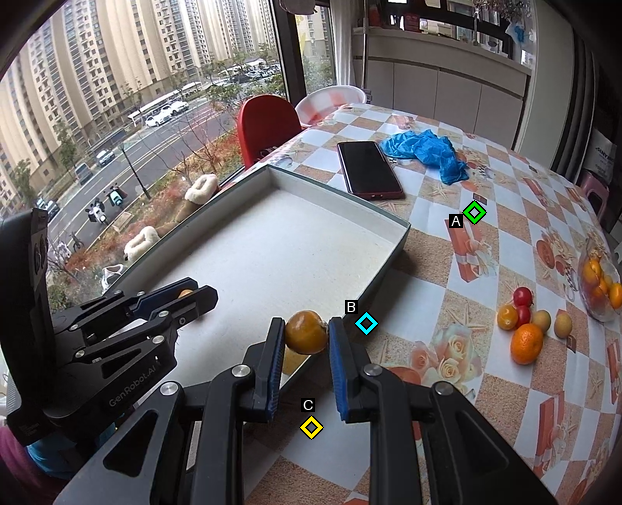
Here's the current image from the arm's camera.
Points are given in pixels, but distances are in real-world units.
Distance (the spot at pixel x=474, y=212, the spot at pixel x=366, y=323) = 22.7 centimeters
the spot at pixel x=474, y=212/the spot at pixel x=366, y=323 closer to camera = the spot at pixel x=366, y=323
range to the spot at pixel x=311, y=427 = 15.1 centimeters
